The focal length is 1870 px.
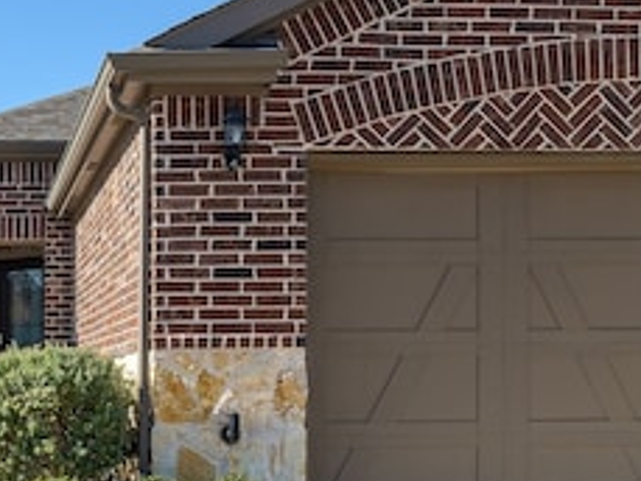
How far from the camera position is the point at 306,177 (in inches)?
485

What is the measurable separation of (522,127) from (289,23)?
1.67m

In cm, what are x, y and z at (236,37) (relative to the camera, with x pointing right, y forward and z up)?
(-54, 1209, 130)

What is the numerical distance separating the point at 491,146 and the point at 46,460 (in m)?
3.52

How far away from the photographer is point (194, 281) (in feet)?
40.2

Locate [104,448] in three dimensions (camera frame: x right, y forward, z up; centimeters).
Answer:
(-138, 1240, -134)

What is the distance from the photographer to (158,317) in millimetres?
12236

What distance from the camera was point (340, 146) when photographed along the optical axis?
12.3m

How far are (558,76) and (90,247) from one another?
7592 mm

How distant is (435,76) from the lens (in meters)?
12.3

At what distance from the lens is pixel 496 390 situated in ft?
41.4

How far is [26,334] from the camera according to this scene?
24.7 meters

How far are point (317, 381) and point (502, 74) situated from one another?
7.84 feet

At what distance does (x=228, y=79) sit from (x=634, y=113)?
270cm

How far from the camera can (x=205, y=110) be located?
40.2 feet

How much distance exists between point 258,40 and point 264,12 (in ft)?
0.63

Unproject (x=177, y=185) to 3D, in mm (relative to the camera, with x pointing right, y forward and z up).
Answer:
(-910, 12190, 354)

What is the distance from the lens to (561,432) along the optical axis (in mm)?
12648
